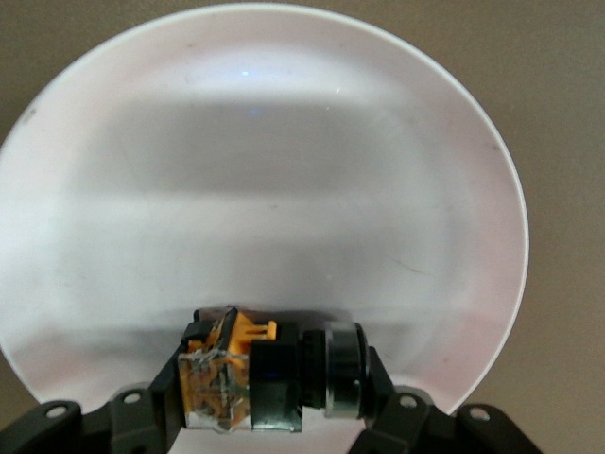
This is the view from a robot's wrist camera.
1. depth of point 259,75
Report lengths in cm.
Roughly 11.2 centimeters from the viewpoint.
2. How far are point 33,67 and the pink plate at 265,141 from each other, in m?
That's roughly 0.074 meters.
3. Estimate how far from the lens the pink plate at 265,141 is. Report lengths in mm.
Around 122 millimeters.
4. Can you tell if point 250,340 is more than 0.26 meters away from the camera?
no
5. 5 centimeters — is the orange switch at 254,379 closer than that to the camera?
no
